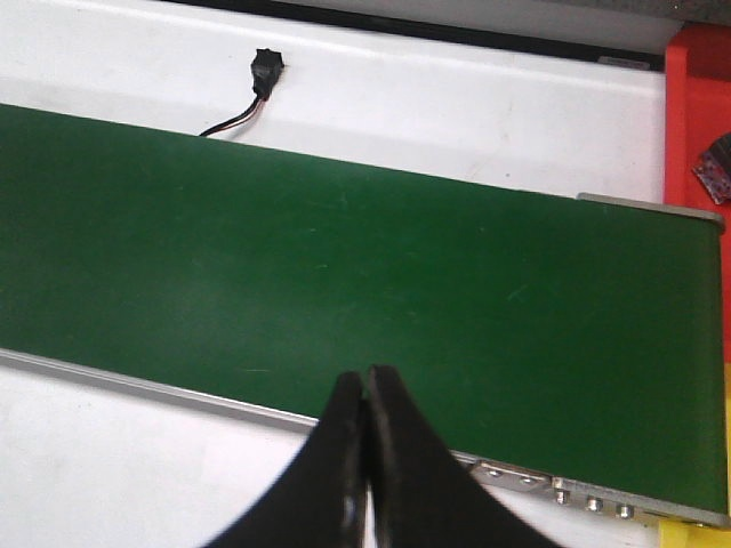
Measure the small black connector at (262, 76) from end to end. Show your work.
Physical span ≈ 3.7 cm
Endpoints: (255, 93), (273, 51)
Span in the image = √((273 − 255)² + (93 − 51)²) = 46 px
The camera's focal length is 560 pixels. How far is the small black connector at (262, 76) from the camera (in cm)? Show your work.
Distance = focal length × physical span / span in the image = 560 × 3.7 / 46 = 45.0 cm
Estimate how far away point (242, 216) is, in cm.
32.1
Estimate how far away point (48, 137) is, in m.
0.350
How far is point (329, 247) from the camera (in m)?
0.310
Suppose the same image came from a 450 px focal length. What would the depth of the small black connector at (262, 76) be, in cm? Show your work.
Distance = focal length × physical span / span in the image = 450 × 3.7 / 46 = 36.2 cm
